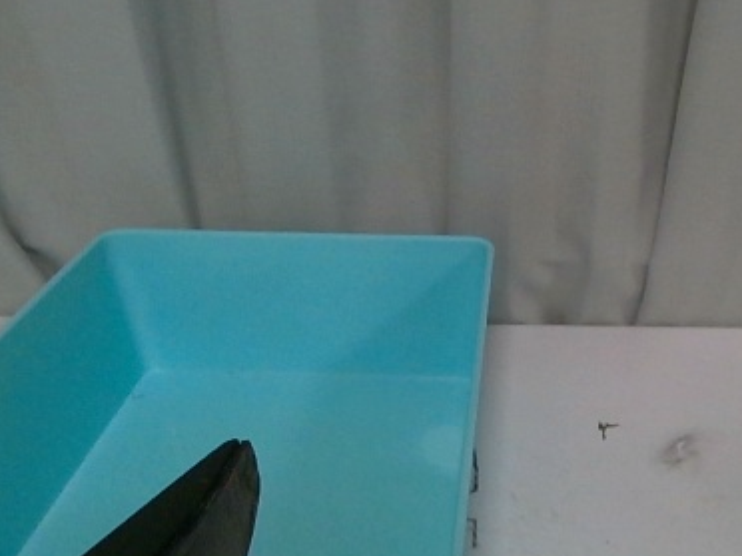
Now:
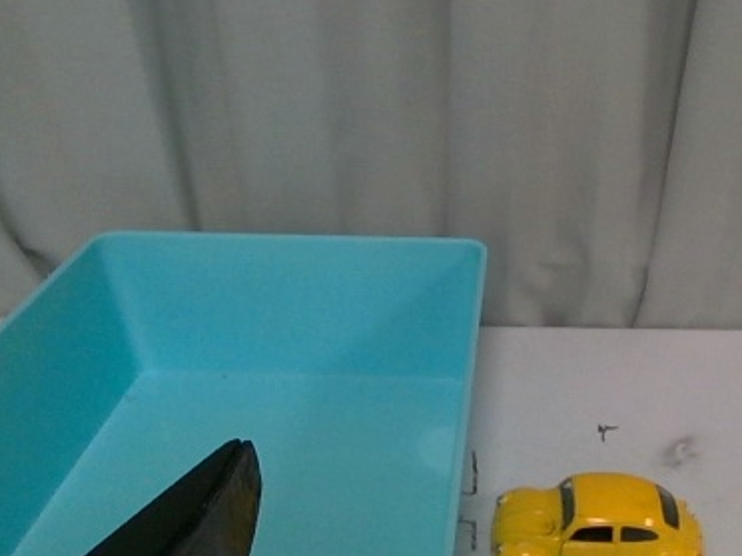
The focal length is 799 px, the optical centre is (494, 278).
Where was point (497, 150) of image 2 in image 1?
[499, 149]
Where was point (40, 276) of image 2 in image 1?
[43, 274]
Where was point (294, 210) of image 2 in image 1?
[296, 208]
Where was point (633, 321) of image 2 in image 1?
[634, 319]
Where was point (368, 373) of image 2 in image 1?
[370, 371]
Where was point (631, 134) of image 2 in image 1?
[632, 133]
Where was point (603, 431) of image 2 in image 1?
[604, 429]
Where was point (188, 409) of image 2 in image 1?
[191, 407]
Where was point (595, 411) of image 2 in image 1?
[596, 409]
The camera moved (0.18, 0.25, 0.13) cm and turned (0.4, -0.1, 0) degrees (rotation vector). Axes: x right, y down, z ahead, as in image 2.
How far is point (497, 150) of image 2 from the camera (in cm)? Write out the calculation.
In image 1: (499, 149)
Lens distortion: small
Without the rotation = (499, 149) rotated by (-0.4, 0.1, 0) degrees = (500, 155)
Shift in y = 155 − 150 = 5 px, too small to triangulate
Depth ≈ 48.3 cm
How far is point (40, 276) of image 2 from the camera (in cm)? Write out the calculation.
In image 1: (43, 274)
Lens distortion: small
Without the rotation = (43, 274) rotated by (-0.4, 0.1, 0) degrees = (45, 280)
Shift in x = 45 − 40 = 5 px, too small to triangulate
Depth ≈ 55.6 cm
